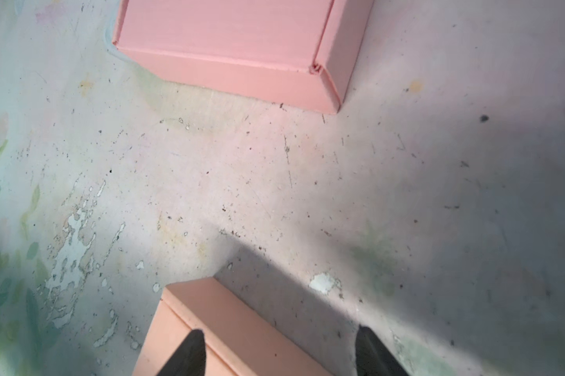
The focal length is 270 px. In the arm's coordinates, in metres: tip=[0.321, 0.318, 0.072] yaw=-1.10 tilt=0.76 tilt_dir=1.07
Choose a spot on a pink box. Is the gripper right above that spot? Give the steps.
Pink box: pixel (239, 19)
Going straight down, the gripper lands at: (322, 303)
Offset right in the picture ≈ -0.024 m
Offset up in the picture ≈ 0.134 m
Picture right, in the arm's axes = (cos(yaw), sin(yaw)) = (cos(-1.10), sin(-1.10)) = (0.454, -0.891)
Picture up, in the arm's axes = (-sin(yaw), cos(yaw)) = (0.891, 0.454)
Move = offset right · picture right + offset up · picture up = -0.024 · (0.454, -0.891) + 0.134 · (0.891, 0.454) = (0.108, 0.082) m
Goal = tip + move = (0.321, 0.318) + (0.108, 0.082) = (0.429, 0.400) m
Distance to move = √(0.108² + 0.082²) = 0.136 m
Lined up (within 0.02 m)? 0.136 ≥ 0.02, so no
